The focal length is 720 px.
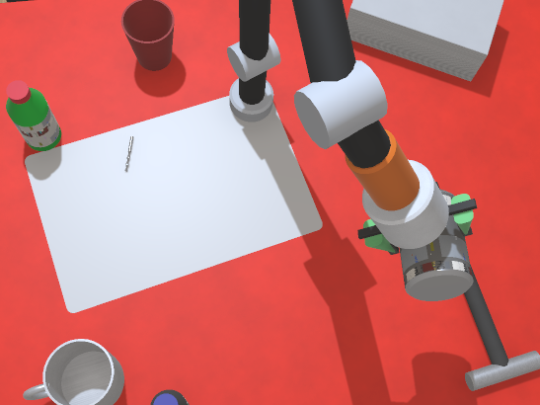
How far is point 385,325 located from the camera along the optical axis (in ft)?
3.470

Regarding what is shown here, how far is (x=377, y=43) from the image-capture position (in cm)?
120.3

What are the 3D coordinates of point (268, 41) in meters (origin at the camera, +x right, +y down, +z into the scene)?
(-0.003, -0.220, 0.989)

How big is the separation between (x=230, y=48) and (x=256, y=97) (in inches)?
4.53

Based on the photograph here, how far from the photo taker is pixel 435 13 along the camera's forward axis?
1.147 m

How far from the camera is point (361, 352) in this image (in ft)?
3.421

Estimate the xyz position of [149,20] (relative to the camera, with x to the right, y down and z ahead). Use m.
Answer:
(-0.191, -0.289, 1.149)

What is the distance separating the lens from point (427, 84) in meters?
1.200

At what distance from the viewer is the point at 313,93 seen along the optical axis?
1.888ft

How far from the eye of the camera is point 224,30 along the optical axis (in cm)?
121.4

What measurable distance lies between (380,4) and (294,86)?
0.616 feet

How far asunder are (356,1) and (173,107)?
0.338 m

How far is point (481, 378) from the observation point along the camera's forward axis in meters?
1.012

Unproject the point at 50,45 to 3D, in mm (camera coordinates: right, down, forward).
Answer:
(-359, -256, 1187)

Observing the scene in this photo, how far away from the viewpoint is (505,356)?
1.028m
